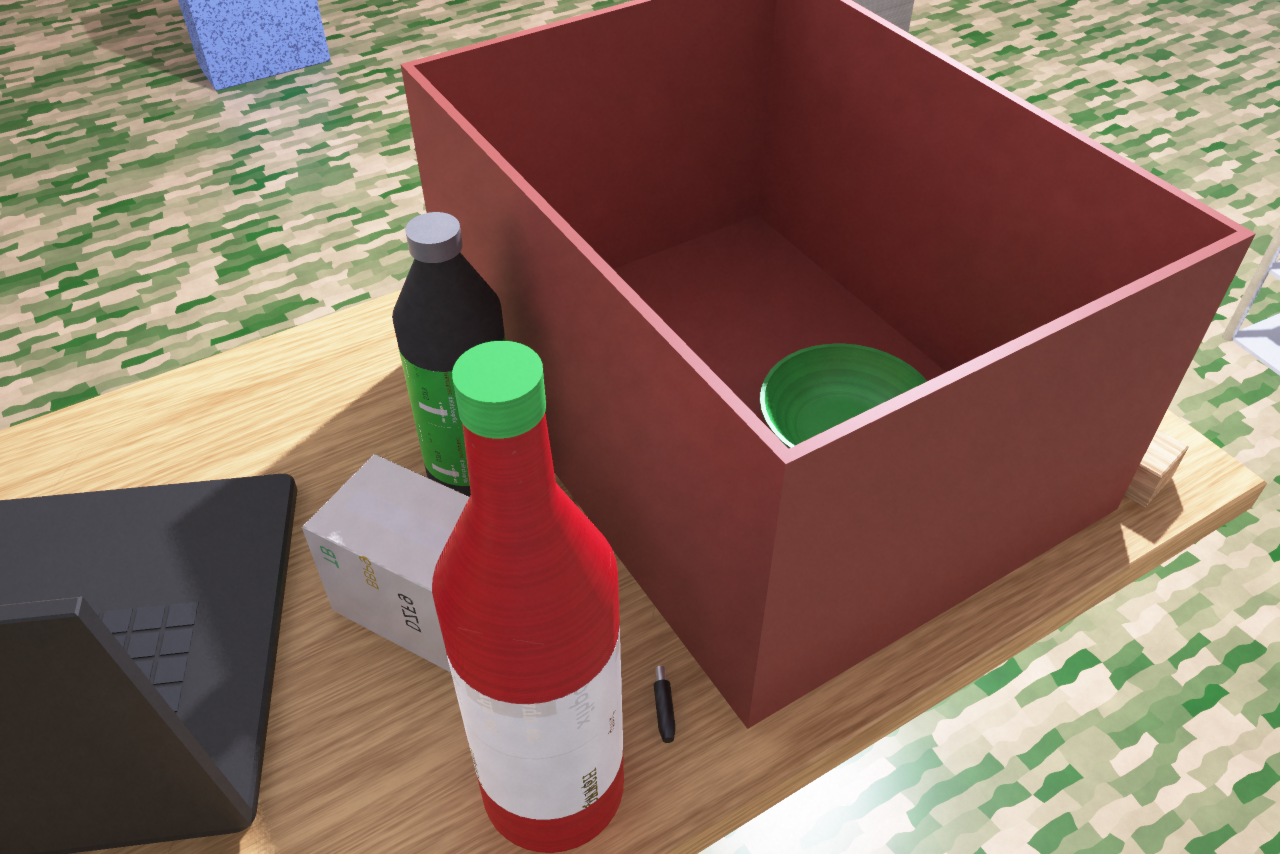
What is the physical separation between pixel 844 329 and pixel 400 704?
43.5 cm

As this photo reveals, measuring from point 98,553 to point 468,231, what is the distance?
0.306m

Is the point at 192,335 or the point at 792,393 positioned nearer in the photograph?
the point at 792,393

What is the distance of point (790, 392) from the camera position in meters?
0.754

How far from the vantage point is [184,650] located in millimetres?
610

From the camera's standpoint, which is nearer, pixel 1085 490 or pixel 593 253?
pixel 593 253

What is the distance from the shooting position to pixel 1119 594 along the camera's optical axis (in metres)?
1.550

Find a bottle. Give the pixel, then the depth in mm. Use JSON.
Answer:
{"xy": [438, 335], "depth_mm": 605}

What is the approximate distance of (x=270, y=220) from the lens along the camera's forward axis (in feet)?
7.247

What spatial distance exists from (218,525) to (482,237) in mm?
249

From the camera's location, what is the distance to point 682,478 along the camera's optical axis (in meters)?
0.531

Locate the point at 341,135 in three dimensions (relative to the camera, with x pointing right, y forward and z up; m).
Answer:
(-0.688, 2.442, 0.672)

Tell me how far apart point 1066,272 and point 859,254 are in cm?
19.9

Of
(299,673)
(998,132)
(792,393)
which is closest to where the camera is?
(299,673)

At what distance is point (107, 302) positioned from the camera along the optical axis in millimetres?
2023

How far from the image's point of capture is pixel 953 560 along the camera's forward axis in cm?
59.8

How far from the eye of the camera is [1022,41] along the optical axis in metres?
2.758

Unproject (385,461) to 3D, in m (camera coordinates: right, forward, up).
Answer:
(-0.149, 0.618, -0.020)
